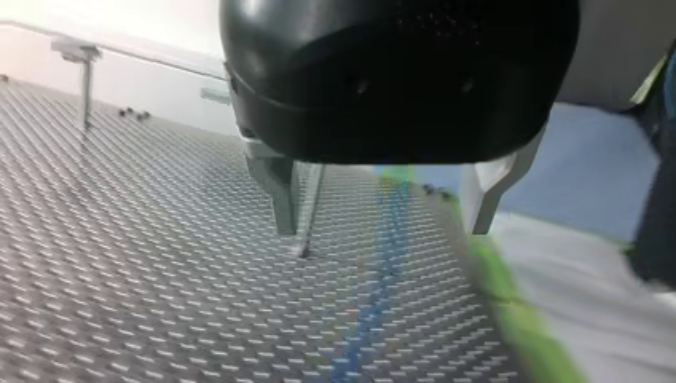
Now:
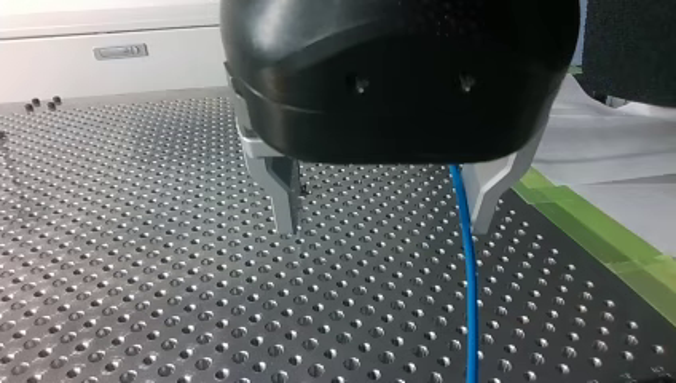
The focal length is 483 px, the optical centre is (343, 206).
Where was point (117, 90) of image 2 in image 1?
[206, 126]
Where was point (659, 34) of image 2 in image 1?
out of view
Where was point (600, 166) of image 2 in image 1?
[596, 334]
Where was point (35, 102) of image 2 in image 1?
[128, 111]
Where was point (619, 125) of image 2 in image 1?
[640, 306]
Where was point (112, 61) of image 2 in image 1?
[211, 102]
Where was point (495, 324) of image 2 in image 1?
out of view
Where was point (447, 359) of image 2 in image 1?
out of view
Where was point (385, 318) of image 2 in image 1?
out of view
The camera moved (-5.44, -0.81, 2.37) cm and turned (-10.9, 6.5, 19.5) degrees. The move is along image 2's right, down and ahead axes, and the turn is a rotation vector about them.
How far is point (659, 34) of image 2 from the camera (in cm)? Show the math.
Same point in image 1: out of view, so can't triangulate
Estimated depth ~ 69.1 cm
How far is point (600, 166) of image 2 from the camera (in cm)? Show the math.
Same point in image 1: (596, 334)
Lens distortion: small
With the camera's turn undone = (596, 334) rotated by (10.9, -6.5, -19.5) degrees = (538, 161)
Shift in x = 538 - 600 = -62 px
Pixels from centre = 538 - 343 = 195 px
Depth = (focal length * move right - pixels from centre * move ahead) / shift = (483 * (-5.44) - 195 * 2.37) / (-62) = (-2627.52 - 462.15) / (-62) = -3089.67 / (-62) = 49.8 cm
